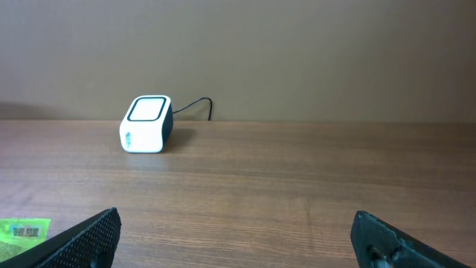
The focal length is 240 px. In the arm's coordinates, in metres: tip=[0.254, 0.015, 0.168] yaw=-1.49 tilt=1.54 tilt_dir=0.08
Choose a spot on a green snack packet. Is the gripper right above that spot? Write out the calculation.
Green snack packet: at (24, 231)
Where the gripper would land: below the image
Error right in the image ≈ -0.267 m
Error up in the image ≈ 0.138 m
Image right, in the arm's axes = (cos(yaw), sin(yaw)) = (cos(-1.49), sin(-1.49)) = (0.081, -0.997)
Image up, in the arm's axes = (-sin(yaw), cos(yaw)) = (0.997, 0.081)
Move = error right · image right + error up · image up = -0.267 · (0.081, -0.997) + 0.138 · (0.997, 0.081) = (0.116, 0.277) m
Goal = tip + move = (0.254, 0.015) + (0.116, 0.277) = (0.370, 0.292) m
Length of the move = √(0.116² + 0.277²) = 0.300 m
Lined up (within 0.02 m)? 0.300 ≥ 0.02, so no
